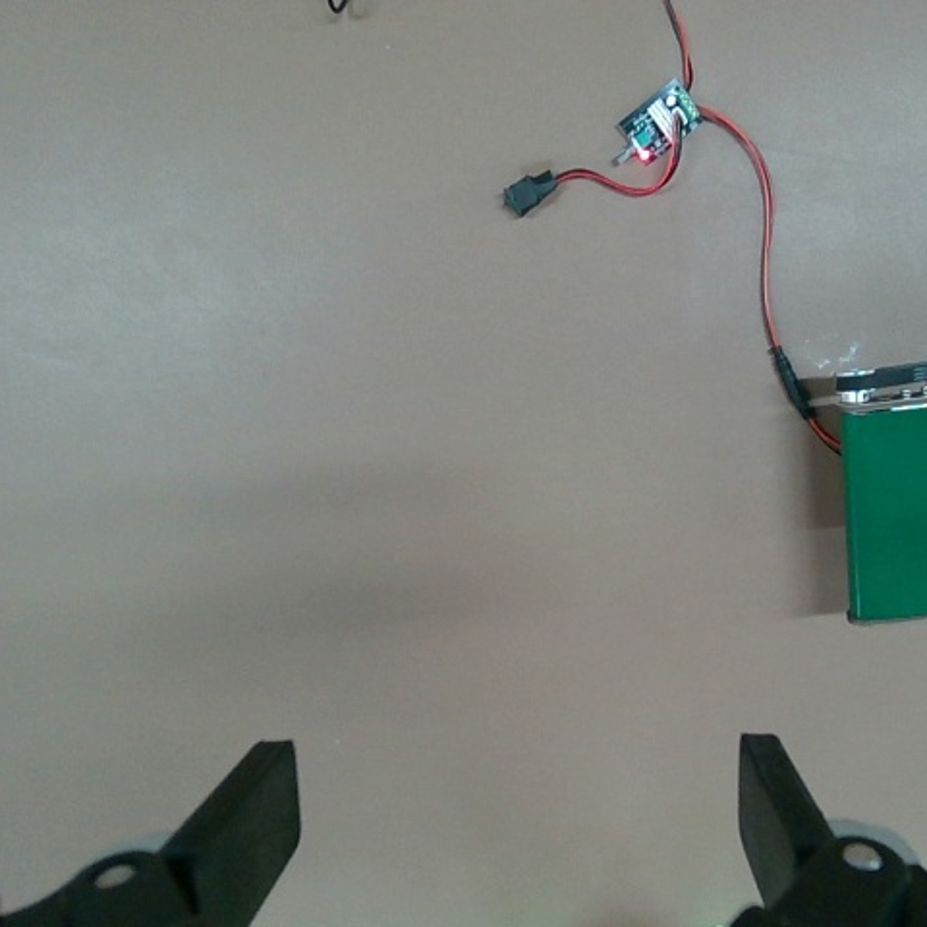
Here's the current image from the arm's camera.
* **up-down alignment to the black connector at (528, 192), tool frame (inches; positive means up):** 9
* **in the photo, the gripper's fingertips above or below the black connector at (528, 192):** below
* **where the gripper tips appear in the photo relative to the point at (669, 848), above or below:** above
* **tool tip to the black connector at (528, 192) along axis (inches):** 15
